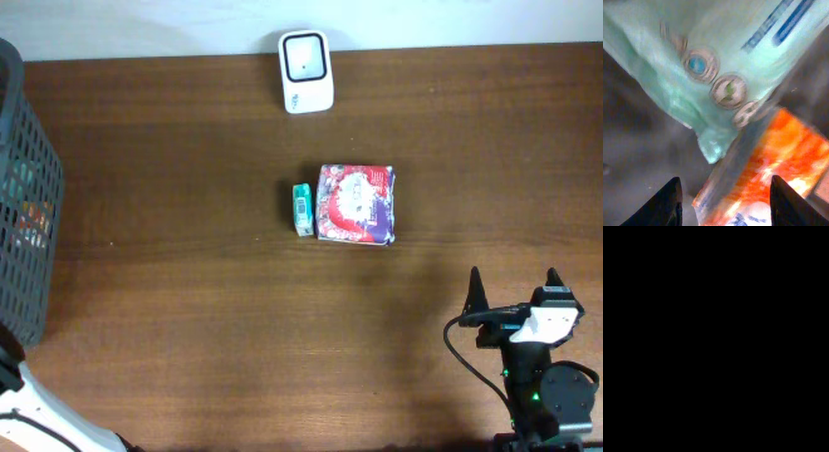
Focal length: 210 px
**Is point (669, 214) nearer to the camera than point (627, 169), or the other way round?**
Point (669, 214)

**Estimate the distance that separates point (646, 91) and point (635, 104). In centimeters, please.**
0.8 cm

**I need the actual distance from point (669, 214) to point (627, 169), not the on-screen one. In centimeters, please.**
4.7 cm

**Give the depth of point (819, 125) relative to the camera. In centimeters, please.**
13.8 cm

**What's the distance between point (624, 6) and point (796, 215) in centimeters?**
10.7 cm

